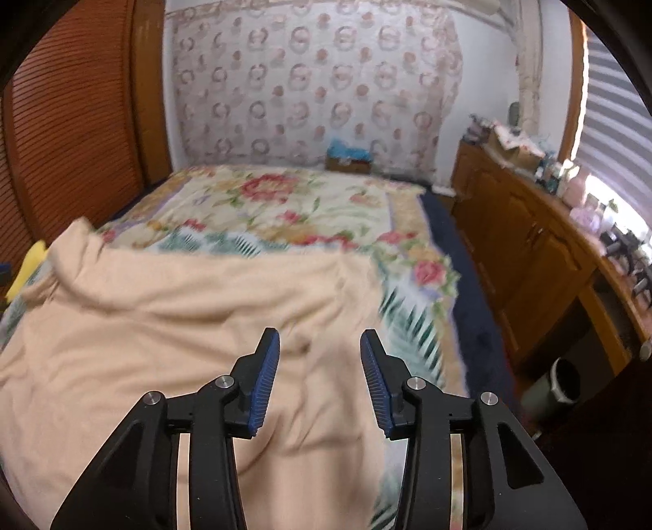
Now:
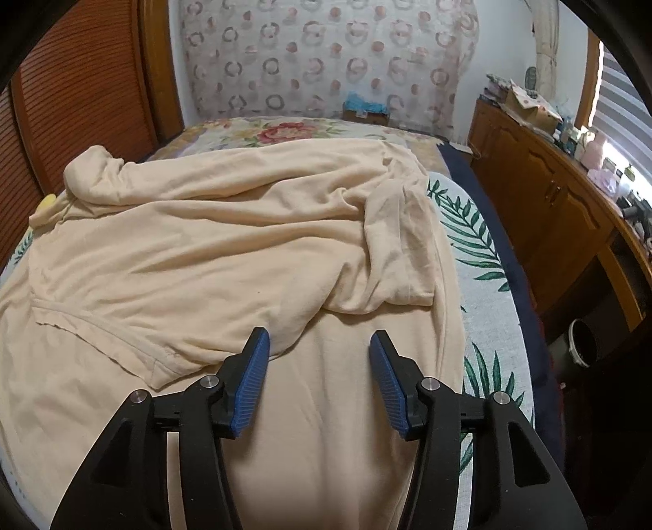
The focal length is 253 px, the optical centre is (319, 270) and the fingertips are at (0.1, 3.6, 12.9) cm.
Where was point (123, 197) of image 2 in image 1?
[104, 302]
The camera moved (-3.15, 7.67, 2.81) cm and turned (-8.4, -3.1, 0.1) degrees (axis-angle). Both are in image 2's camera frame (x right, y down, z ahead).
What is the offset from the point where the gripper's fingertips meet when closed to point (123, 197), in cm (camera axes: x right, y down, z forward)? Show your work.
In image 1: (104, 302)
Lens distortion: too large to triangulate
Depth by eye ~ 18.6 cm
Right of the camera ~ -19.4 cm
Down from the camera ~ -7.2 cm
From the fingertips = (right, down, depth) - fingertips = (-19.4, -7.2, 18.6) - (0.1, 3.6, 12.9) = (-19.5, -10.8, 5.7) cm
Is that point where the fingertips would close? no
